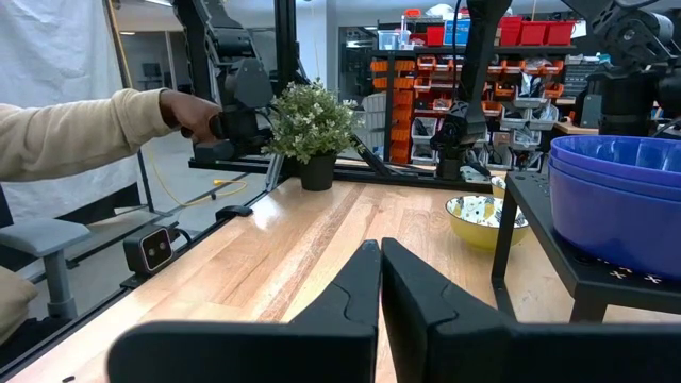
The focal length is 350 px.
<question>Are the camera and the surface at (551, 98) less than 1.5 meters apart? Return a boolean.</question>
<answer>False</answer>
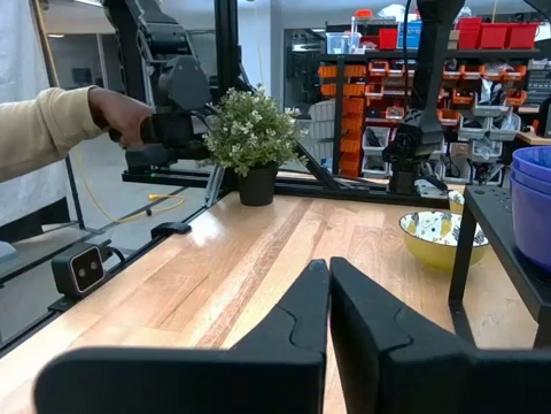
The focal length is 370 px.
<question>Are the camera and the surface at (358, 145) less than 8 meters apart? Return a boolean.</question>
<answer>True</answer>
